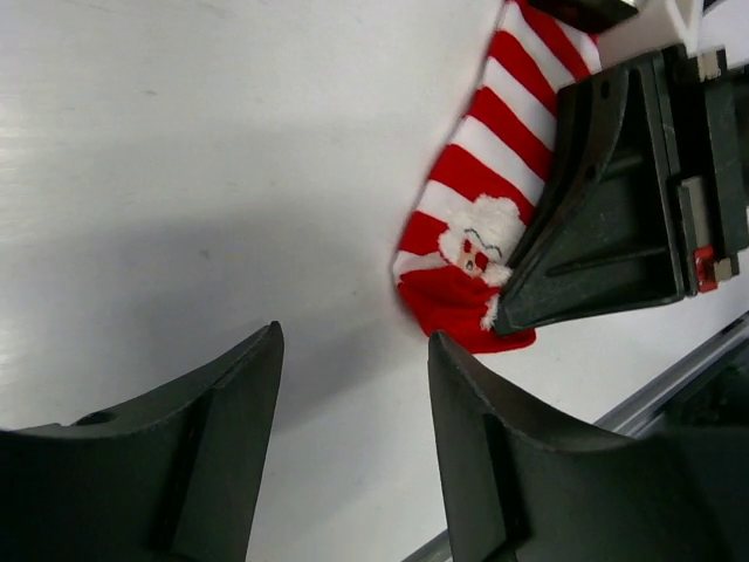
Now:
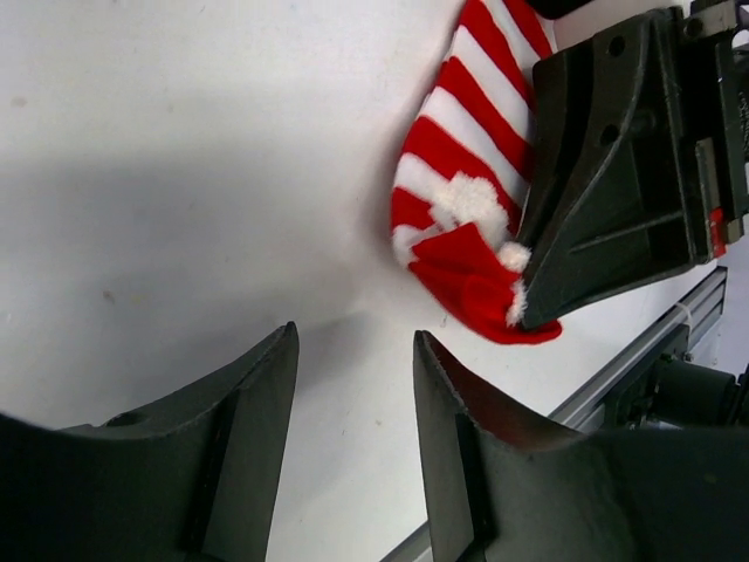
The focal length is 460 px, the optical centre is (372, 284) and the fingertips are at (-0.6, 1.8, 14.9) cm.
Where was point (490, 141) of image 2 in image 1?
[520, 161]
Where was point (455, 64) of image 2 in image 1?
[487, 93]
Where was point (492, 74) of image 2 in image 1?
[523, 99]
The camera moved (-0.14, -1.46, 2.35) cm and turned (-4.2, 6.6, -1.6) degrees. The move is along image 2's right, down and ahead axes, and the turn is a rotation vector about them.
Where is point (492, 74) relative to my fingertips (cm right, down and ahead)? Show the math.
Match in image 1: (523, 99)
Lens distortion: small
Without the rotation = (523, 99) rotated by (4.2, -6.6, 1.6) degrees = (476, 69)
Shift in x = 476 - 492 = -16 px
Pixels from centre = 476 - 372 = 104 px
Depth = (focal length · move right - pixels from centre · move ahead) / shift = (460 · (-0.14) - 104 · 2.35) / (-16) = (-64.4 - 244.4) / (-16) = -308.8 / (-16) = 19.3 cm
Right of the camera = (x - centre x) · depth / focal length = (492 - 372) · 19.3 / 460 = 5.0 cm
Down from the camera = (y - centre y) · depth / focal length = (74 - 284) · 19.3 / 460 = -8.8 cm
From the fingertips = (right, down, depth) - fingertips = (5.0, -8.8, 19.3) - (-0.6, 1.8, 14.9) = (5.6, -10.6, 4.4) cm
If I closed now, would that point be between the fingertips? no
